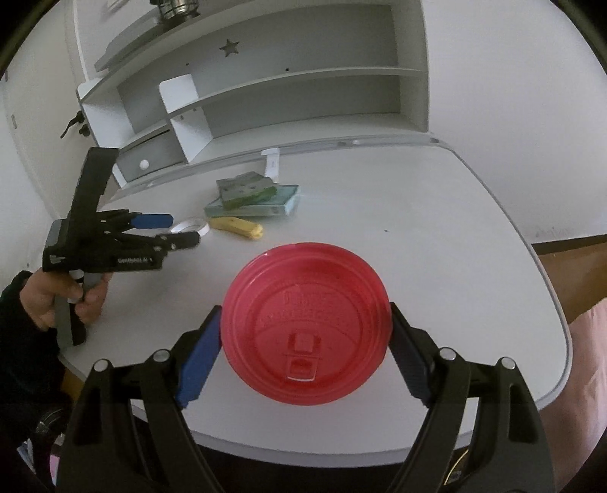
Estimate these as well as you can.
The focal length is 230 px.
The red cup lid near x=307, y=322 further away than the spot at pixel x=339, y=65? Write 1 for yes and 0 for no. 0
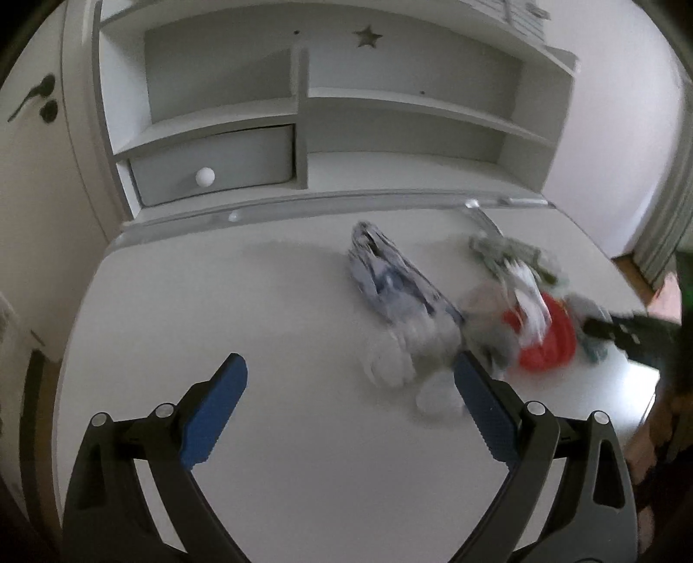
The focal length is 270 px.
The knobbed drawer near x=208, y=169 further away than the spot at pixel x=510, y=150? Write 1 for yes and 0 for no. 0
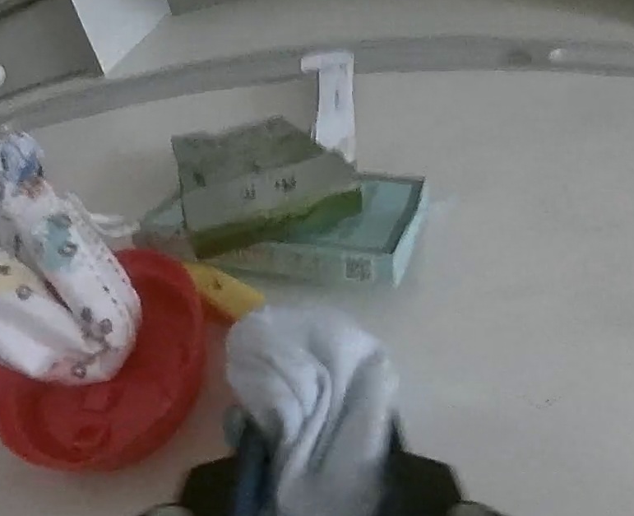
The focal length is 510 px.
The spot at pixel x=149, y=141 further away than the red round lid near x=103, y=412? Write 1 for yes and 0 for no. 1
